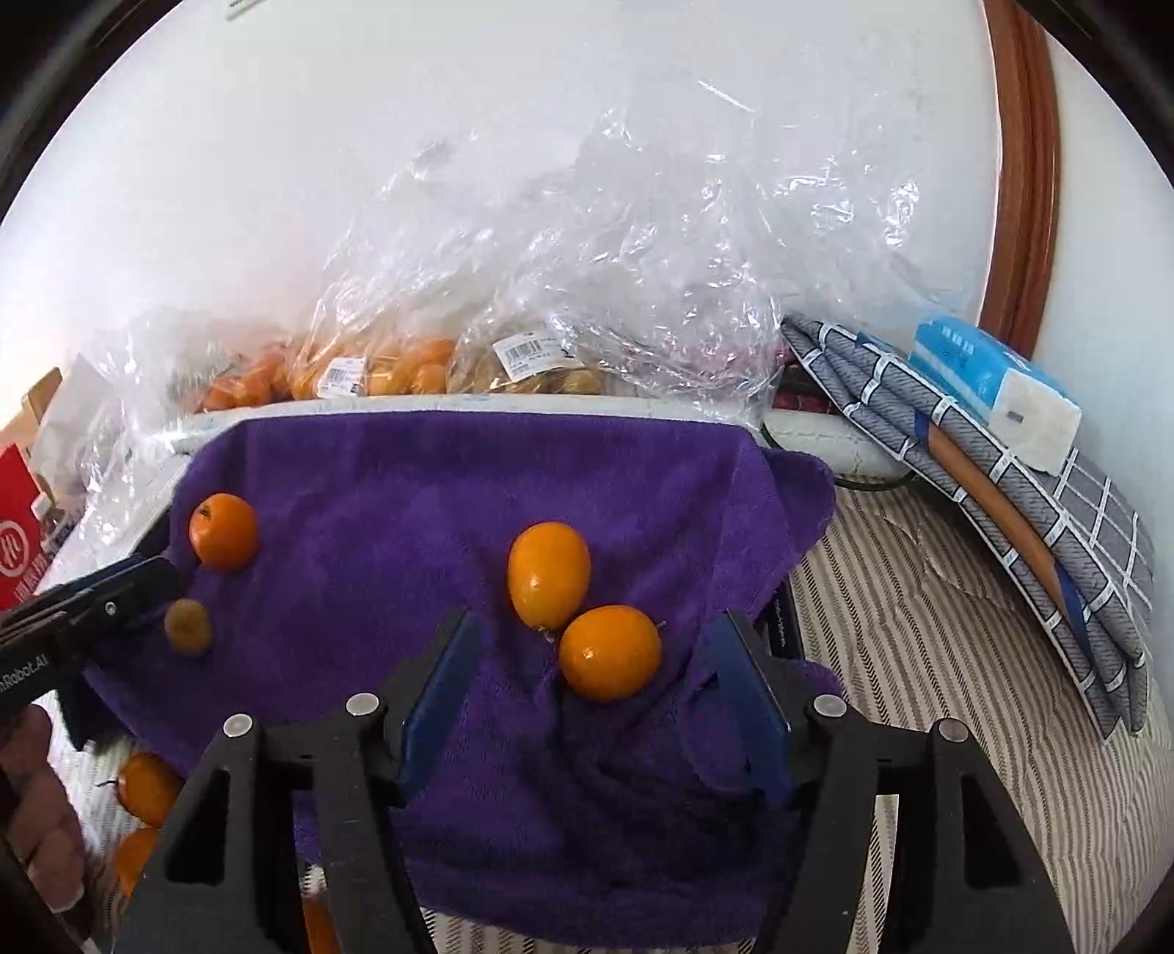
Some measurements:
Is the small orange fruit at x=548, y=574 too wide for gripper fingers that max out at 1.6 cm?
Yep.
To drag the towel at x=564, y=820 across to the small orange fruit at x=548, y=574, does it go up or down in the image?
up
